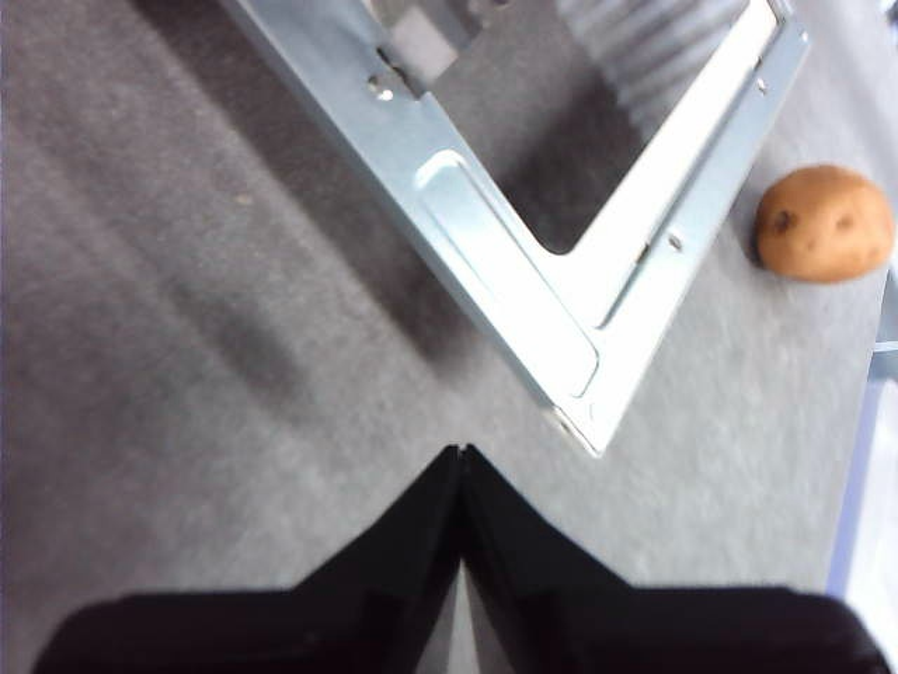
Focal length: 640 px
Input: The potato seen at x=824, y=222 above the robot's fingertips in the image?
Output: Yes.
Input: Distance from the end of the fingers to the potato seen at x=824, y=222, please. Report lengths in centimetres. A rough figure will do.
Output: Roughly 28 cm.
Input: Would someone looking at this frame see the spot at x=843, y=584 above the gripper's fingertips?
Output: No.
